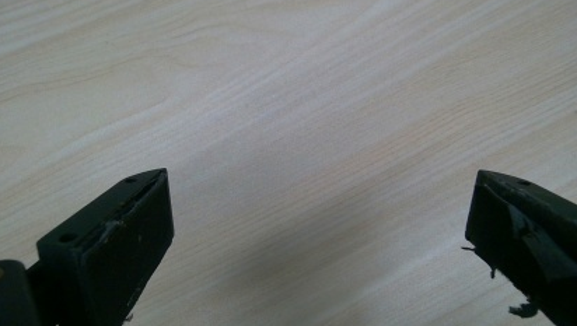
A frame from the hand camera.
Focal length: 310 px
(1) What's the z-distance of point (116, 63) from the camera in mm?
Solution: 156 mm
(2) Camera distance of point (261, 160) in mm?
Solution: 144 mm
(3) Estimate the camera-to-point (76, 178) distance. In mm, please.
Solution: 142 mm
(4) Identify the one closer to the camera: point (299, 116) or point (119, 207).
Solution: Point (119, 207)
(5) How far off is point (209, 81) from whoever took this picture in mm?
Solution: 154 mm
